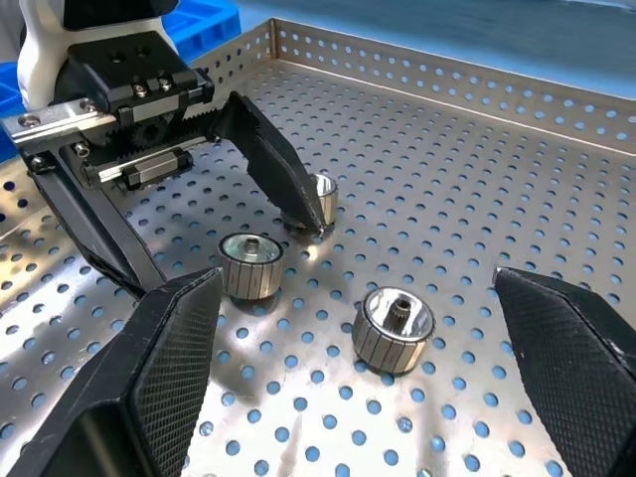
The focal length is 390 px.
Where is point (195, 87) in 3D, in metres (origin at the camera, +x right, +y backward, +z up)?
(-0.048, -0.153, 0.060)

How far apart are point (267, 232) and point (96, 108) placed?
0.132m

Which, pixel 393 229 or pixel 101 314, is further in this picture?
pixel 393 229

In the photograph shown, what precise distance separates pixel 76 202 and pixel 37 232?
0.513 feet

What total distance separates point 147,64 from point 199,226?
125 millimetres

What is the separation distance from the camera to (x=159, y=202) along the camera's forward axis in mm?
268

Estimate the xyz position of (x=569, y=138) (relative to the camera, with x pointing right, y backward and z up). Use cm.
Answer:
(22.0, -33.3, 8.7)

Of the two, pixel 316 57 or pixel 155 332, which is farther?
pixel 316 57

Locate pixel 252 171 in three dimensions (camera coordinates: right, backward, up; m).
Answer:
(-0.029, -0.179, 0.031)

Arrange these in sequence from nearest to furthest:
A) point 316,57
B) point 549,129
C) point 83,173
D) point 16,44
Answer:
point 83,173, point 16,44, point 549,129, point 316,57

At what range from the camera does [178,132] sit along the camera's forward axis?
171 millimetres

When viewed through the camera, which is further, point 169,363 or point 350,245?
point 350,245

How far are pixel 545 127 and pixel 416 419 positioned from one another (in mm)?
289

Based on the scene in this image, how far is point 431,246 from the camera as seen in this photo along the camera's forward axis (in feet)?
0.799

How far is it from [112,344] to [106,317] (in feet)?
0.528

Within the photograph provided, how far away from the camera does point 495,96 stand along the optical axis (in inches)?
13.51

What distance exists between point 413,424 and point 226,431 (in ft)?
0.267

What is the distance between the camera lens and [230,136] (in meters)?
0.182

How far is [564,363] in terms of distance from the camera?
0.242 feet

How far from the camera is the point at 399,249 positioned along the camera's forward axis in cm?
24.2

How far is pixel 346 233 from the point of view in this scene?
0.255 metres

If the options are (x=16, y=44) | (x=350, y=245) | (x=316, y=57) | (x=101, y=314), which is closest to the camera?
(x=16, y=44)

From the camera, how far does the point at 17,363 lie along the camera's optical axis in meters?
0.187
